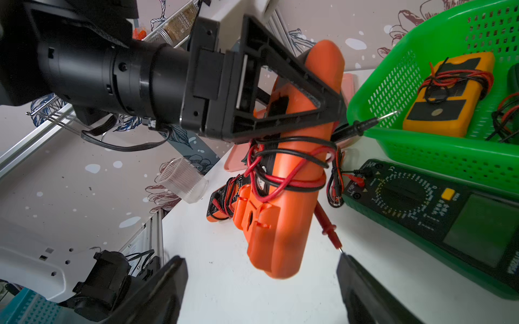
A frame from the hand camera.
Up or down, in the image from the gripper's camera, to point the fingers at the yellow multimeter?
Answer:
up
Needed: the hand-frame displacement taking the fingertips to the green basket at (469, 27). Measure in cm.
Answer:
right by 32 cm, up by 13 cm, forward by 27 cm
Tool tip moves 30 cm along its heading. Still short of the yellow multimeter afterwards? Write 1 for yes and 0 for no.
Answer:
0
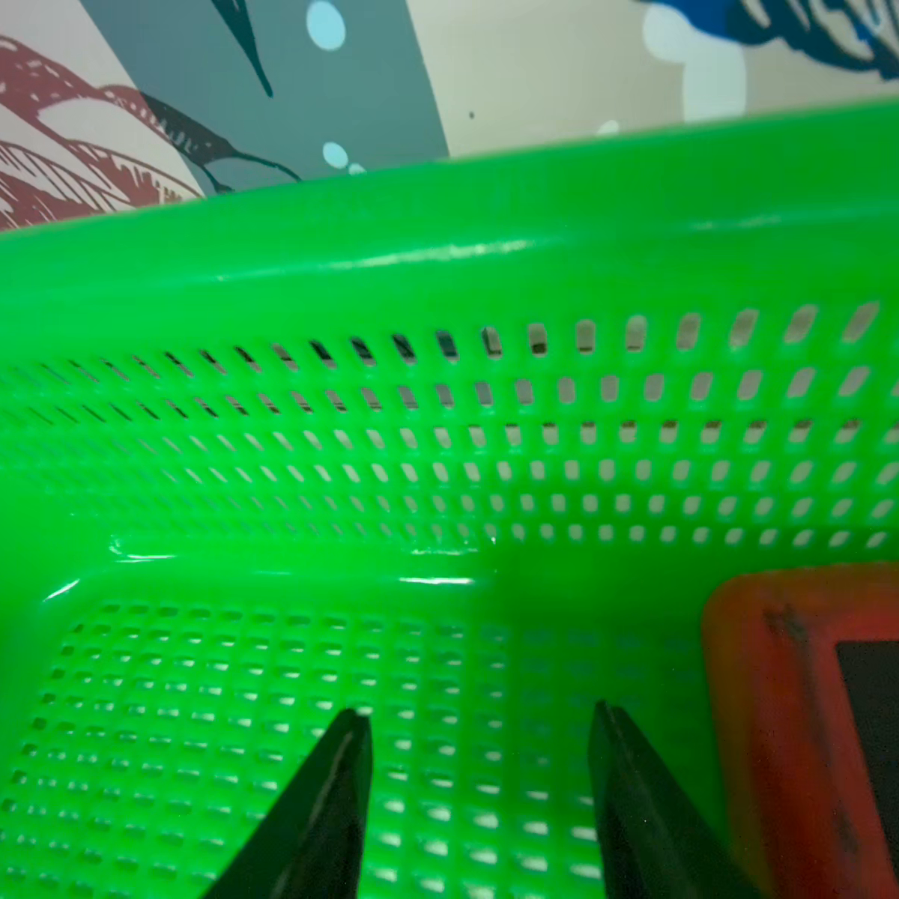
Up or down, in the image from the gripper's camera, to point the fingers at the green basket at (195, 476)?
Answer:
up
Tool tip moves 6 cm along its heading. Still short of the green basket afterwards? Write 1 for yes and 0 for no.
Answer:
0
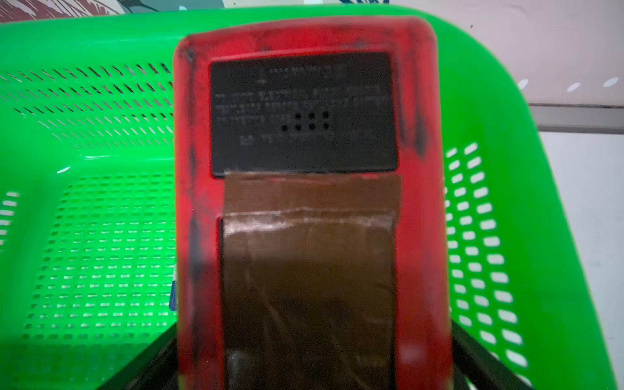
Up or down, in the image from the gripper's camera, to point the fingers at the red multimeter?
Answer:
up
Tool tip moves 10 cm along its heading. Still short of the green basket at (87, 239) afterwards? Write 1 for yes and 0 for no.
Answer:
0
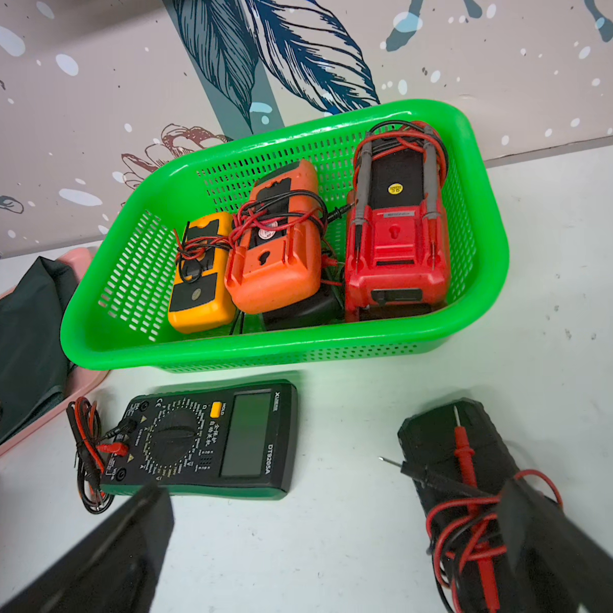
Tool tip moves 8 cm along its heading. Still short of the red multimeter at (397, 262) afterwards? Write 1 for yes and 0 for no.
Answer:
1
